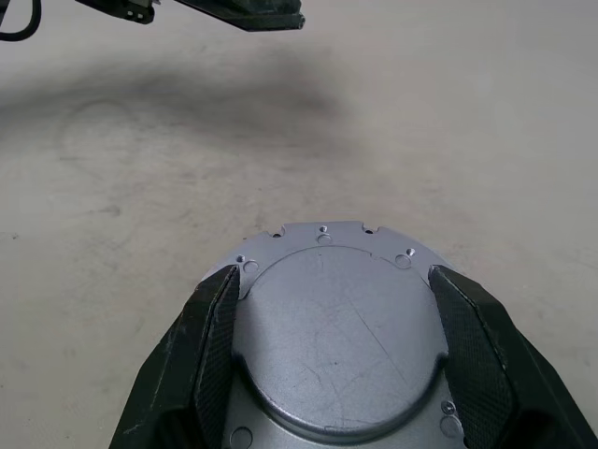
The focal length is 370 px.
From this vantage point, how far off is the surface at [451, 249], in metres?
0.142 m

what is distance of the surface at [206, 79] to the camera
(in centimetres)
23.4 cm

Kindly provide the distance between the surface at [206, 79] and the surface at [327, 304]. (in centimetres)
18.8 cm

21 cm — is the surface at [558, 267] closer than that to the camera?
Yes

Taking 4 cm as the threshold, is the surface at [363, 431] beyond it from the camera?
Yes

